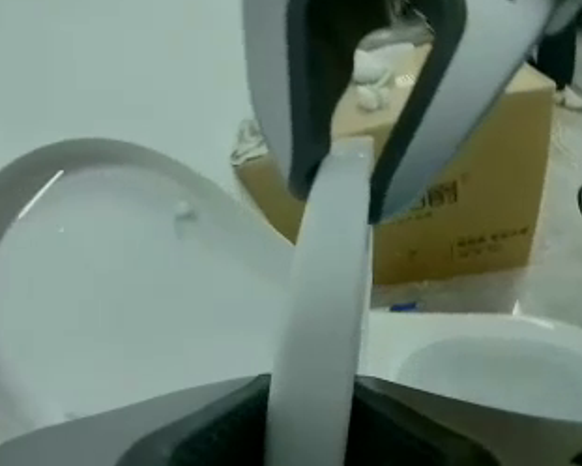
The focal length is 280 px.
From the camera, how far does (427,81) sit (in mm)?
79

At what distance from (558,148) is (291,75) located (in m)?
1.60

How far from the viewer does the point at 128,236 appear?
0.30m

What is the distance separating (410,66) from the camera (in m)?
0.79

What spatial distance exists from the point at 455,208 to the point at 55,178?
82.1 centimetres

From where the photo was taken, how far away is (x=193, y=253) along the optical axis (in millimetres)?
357

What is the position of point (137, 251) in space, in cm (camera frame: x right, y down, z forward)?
(-17.3, 2.1, 30.0)

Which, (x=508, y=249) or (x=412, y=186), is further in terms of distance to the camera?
(x=508, y=249)

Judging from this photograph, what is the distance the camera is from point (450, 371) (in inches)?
17.91

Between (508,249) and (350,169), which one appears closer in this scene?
(350,169)

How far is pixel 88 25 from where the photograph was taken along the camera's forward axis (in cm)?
41.6

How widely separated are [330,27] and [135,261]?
0.965 ft

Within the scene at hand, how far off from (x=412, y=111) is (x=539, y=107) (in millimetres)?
654

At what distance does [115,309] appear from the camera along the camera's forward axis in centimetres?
26.1

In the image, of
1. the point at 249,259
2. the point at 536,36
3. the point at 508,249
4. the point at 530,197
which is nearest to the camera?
the point at 536,36

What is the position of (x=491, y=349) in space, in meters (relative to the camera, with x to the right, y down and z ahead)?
(0.351, 0.206, 0.411)

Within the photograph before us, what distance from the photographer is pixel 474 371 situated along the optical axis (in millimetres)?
436

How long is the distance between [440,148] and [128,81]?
632 millimetres

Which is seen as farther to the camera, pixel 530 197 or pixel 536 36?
pixel 530 197

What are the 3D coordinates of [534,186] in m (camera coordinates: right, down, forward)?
(0.630, -0.125, 0.589)

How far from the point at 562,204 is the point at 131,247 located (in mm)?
1367

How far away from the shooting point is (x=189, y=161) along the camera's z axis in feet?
2.09

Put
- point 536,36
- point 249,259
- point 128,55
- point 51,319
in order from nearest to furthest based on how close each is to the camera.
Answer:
1. point 536,36
2. point 51,319
3. point 249,259
4. point 128,55
